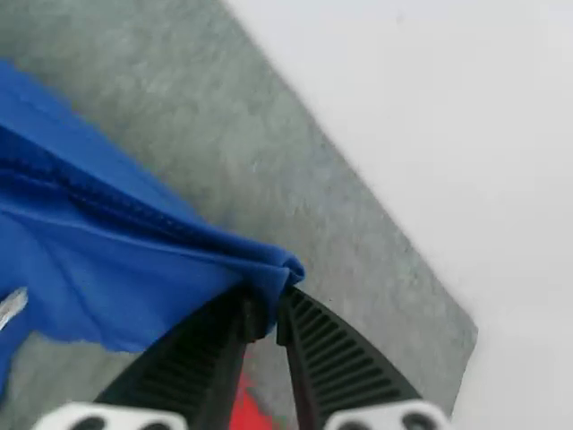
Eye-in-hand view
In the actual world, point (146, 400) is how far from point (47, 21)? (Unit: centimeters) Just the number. 28.9
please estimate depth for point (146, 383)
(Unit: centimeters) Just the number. 8.3
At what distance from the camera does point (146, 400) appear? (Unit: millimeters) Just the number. 79
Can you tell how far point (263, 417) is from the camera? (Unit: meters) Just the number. 0.322
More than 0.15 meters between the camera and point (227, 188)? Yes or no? Yes
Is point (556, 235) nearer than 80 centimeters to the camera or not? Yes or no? Yes
